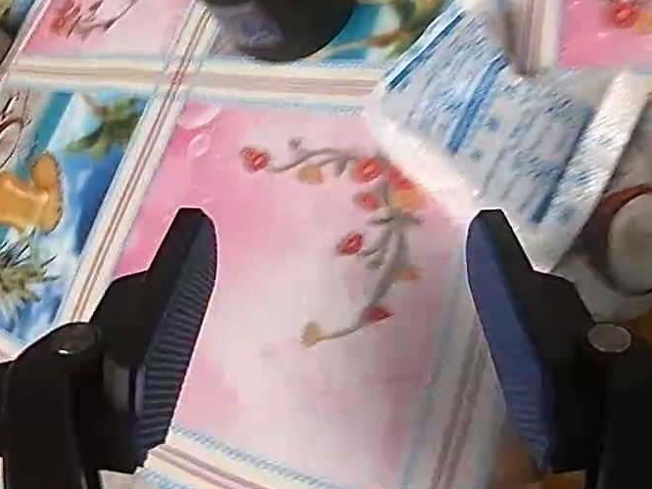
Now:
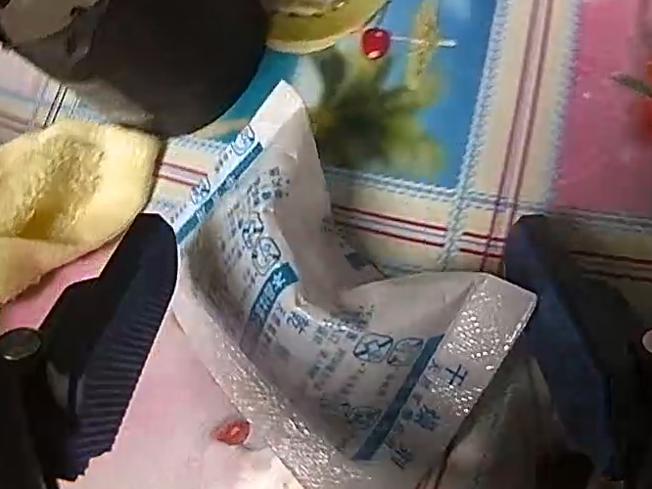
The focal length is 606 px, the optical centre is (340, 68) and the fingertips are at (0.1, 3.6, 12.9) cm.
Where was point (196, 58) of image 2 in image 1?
[313, 4]
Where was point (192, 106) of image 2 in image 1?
[308, 37]
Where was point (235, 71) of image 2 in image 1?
[335, 19]
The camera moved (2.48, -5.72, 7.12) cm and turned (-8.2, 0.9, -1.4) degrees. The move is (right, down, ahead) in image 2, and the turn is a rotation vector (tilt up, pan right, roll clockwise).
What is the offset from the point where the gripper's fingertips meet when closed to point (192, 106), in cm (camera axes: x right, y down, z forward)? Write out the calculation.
In image 1: (308, 37)
Lens distortion: small
With the camera's turn undone = (308, 37) rotated by (8.2, -0.9, 1.4) degrees = (300, -52)
Parallax in y = -52 - 106 = -158 px
Pixels from centre = -52 - 68 = -120 px
Depth = (focal length * move down - pixels from centre * move ahead) / parallax = (606 * (-5.72) - (-120) * 7.12) / (-158) = (-3466.32 - (-854.4)) / (-158) = -2611.92 / (-158) = 16.5 cm
Right of the camera: about -4.2 cm
Down from the camera: about 1.1 cm
From the fingertips = (right, down, depth) - fingertips = (-4.2, 1.1, 16.5) - (0.1, 3.6, 12.9) = (-4.3, -2.5, 3.6) cm
Would closing now pinch that exact spot? no
